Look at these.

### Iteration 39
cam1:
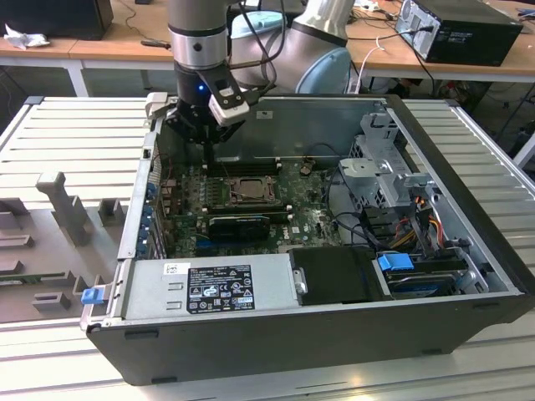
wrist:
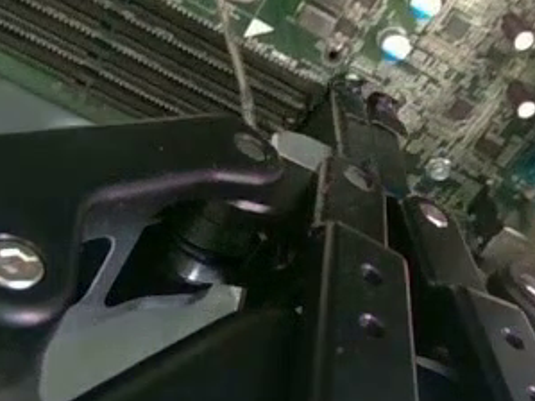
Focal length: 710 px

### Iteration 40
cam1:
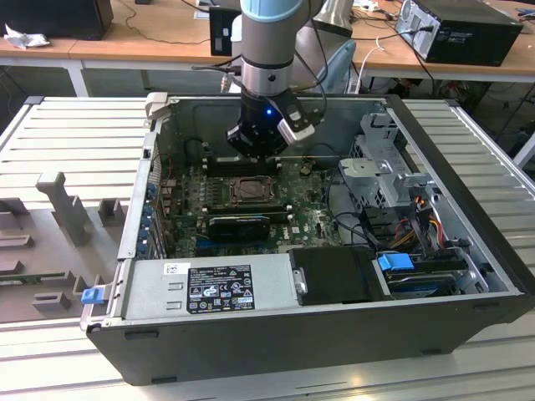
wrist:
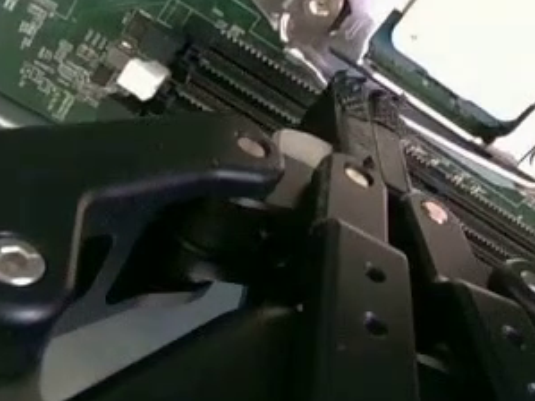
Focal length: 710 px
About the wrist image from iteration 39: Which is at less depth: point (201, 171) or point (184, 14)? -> Point (201, 171).
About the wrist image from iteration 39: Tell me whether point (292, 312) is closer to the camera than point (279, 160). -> Yes.
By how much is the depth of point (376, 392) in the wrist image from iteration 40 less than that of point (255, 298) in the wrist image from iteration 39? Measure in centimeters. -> 3.9 cm.
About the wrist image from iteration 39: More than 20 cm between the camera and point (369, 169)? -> No.
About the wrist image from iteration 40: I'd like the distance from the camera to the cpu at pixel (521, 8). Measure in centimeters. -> 14.9 cm.
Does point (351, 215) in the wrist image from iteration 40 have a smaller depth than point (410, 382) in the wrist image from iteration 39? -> No.
